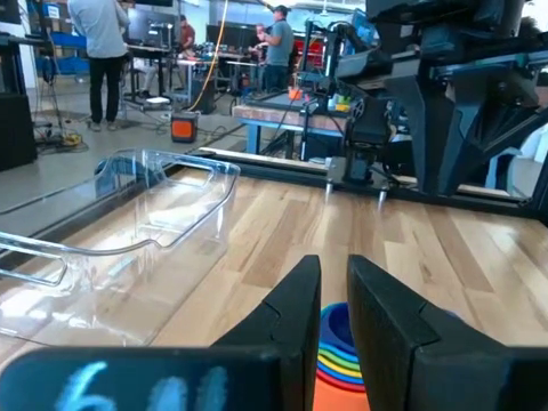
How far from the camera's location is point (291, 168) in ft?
2.621

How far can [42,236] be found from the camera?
46.7cm

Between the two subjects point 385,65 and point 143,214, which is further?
point 143,214

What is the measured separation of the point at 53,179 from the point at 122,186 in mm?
2639

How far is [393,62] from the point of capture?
0.246 m

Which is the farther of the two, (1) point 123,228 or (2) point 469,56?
(1) point 123,228

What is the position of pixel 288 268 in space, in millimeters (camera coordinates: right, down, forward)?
(18, 78, 456)

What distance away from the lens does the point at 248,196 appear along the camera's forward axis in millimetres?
680

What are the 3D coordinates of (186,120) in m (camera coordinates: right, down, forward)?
(-0.876, -0.862, 3.831)

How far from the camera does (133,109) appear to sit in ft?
16.024

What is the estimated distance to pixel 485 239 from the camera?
0.583 meters

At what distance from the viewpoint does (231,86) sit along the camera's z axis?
4485 mm

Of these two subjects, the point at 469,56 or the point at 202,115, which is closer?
the point at 469,56

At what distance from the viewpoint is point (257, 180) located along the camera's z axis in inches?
30.28

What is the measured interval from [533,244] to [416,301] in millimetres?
641

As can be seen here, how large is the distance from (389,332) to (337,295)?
0.356 meters

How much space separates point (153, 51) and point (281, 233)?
4215 mm

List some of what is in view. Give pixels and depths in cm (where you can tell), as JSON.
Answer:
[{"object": "cups", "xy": [337, 341], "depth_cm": 24.0}, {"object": "basket", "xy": [106, 247]}]
